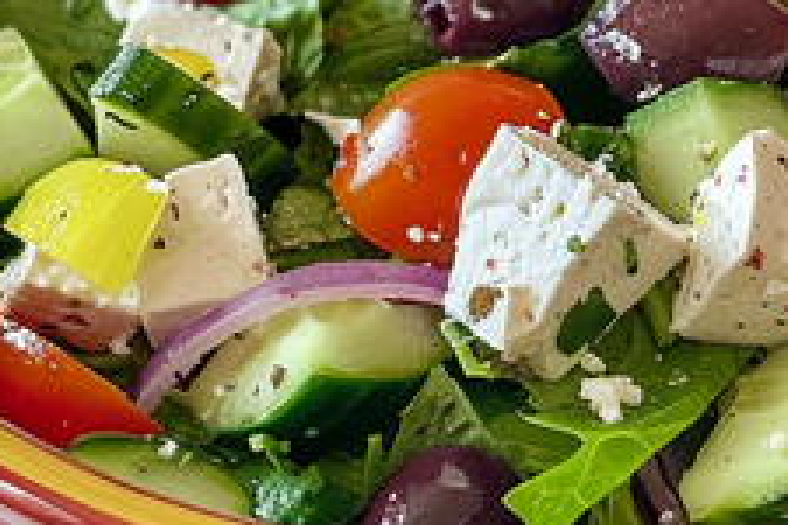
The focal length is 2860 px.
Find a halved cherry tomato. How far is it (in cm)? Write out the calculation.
Pixel: (432, 155)
Edges: (358, 232), (509, 75)
Size in pixels = sqrt((509 - 358)**2 + (232 - 75)**2) = 218 px
Real size ~ 3.2 cm
Depth = focal length * real size / size in pixels = 2860 * 3.2 / 218 = 42.0 cm
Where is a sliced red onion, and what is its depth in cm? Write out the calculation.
Pixel: (285, 299)
Edges: (134, 383), (429, 264)
Size in pixels = sqrt((429 - 134)**2 + (383 - 264)**2) = 318 px
Real size ~ 4.6 cm
Depth = focal length * real size / size in pixels = 2860 * 4.6 / 318 = 41.4 cm
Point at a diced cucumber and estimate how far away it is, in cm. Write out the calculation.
Pixel: (320, 369)
Edges: (187, 400), (446, 341)
Size in pixels = sqrt((446 - 187)**2 + (400 - 341)**2) = 266 px
Real size ~ 3.8 cm
Depth = focal length * real size / size in pixels = 2860 * 3.8 / 266 = 40.9 cm
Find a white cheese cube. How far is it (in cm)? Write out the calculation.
Pixel: (551, 250)
Edges: (474, 330), (614, 180)
Size in pixels = sqrt((614 - 474)**2 + (330 - 180)**2) = 205 px
Real size ~ 2.9 cm
Depth = focal length * real size / size in pixels = 2860 * 2.9 / 205 = 40.5 cm
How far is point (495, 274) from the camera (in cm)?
40.2
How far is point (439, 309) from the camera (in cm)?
42.2
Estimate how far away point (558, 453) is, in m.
0.406
